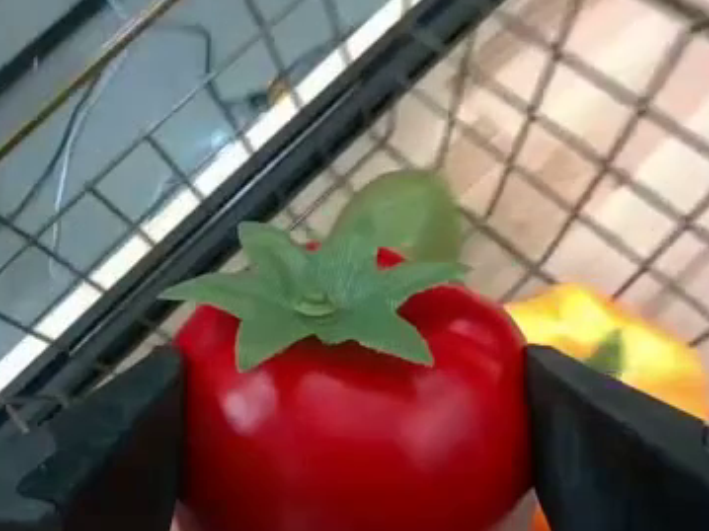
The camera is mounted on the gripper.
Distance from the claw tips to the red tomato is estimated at 2.5 centimeters.
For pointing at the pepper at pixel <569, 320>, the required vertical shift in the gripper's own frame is down.
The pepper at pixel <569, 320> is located 10.6 centimeters from the end effector's fingertips.
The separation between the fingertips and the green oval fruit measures 13.0 centimeters.
